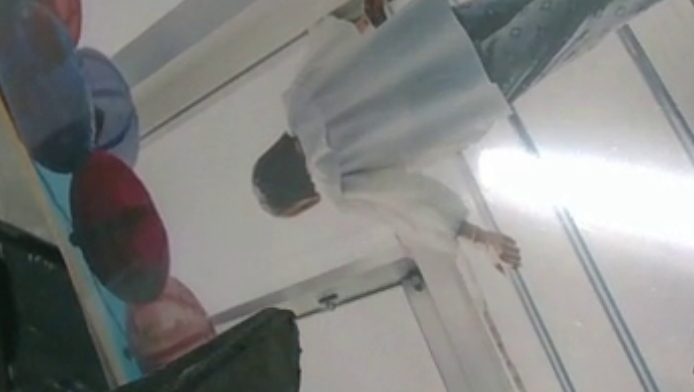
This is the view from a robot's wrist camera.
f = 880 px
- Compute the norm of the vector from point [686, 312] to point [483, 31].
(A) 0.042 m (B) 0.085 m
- (B) 0.085 m
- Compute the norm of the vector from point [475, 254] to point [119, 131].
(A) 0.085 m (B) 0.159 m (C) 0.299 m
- (B) 0.159 m
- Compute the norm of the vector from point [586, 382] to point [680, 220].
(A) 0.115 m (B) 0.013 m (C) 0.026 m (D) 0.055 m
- (D) 0.055 m
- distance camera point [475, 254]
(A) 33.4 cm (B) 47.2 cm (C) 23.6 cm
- (C) 23.6 cm
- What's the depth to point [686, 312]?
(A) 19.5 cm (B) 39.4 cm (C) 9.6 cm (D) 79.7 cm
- (A) 19.5 cm
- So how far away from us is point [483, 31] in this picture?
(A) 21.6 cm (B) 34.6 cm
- (A) 21.6 cm
